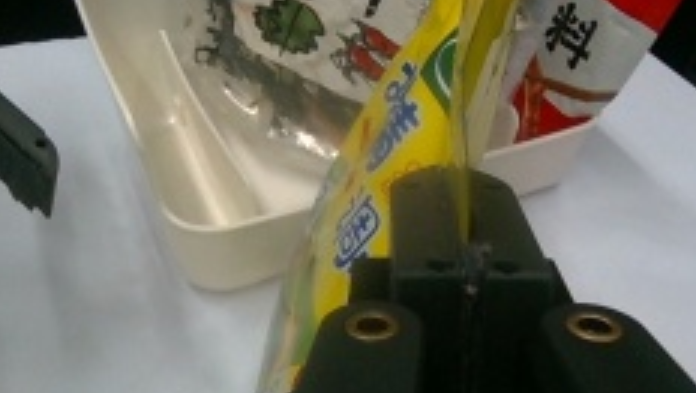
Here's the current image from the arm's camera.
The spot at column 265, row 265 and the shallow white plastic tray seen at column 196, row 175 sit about 81 millimeters from each other.
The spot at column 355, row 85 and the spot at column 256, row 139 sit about 66 millimeters from each other.
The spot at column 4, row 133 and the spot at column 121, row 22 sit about 146 millimeters from each other.
